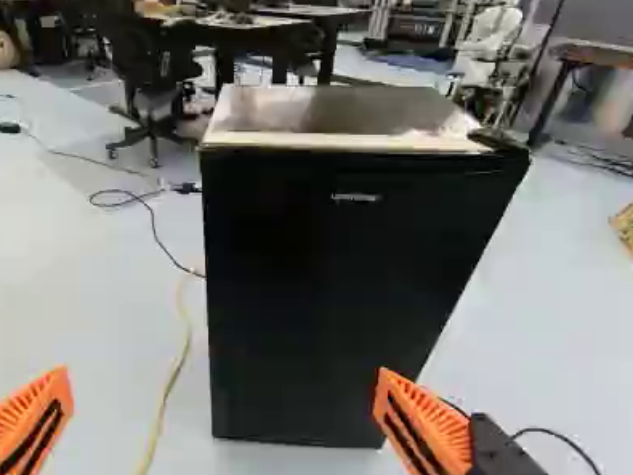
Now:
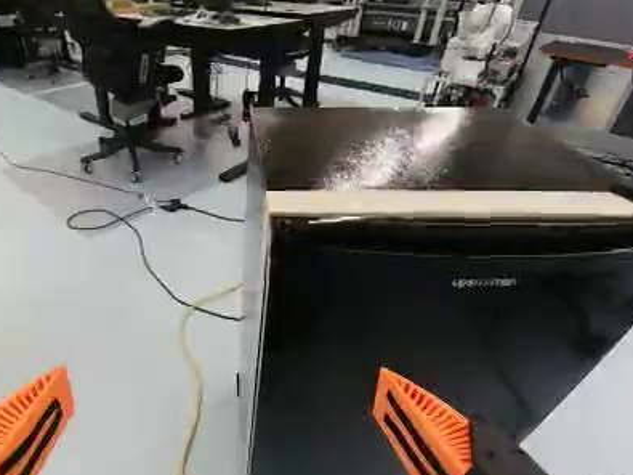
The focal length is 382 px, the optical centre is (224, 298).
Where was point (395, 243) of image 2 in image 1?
[287, 165]
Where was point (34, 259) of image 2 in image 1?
[58, 228]
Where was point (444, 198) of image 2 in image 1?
[333, 138]
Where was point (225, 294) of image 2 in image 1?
hidden
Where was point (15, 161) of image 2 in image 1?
[48, 147]
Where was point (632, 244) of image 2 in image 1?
[466, 171]
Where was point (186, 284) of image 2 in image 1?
[188, 254]
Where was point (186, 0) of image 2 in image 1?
[209, 3]
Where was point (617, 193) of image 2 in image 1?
[473, 139]
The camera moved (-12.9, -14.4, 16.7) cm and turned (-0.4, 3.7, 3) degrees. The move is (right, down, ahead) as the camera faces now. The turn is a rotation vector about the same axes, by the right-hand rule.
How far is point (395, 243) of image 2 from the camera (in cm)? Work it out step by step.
Match in image 1: (287, 165)
Lens distortion: small
Corrected for the turn = (287, 165) rotated by (0.4, -3.7, -3) degrees = (255, 161)
Disparity in x = 255 - 395 = -140 px
Pixels from centre = 255 - 224 = 31 px
Depth = (focal length · move right - pixels from centre · move ahead) / disparity = (382 · (-12.9) - 31 · 16.7) / (-140) = (-4927.8 - 517.7) / (-140) = -5445.5 / (-140) = 38.9 cm
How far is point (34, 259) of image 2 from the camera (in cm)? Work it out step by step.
Match in image 1: (58, 228)
Lens distortion: small
Corrected for the turn = (58, 228) rotated by (0.4, -3.7, -3) degrees = (24, 233)
Disparity in y = 233 - 259 = -26 px
Pixels from centre = 233 - 298 = -65 px
Depth = (focal length · move down - pixels from centre · move ahead) / disparity = (382 · (-14.4) - (-65) · 16.7) / (-26) = (-5500.8 - (-1085.5)) / (-26) = -4415.3 / (-26) = 169.8 cm
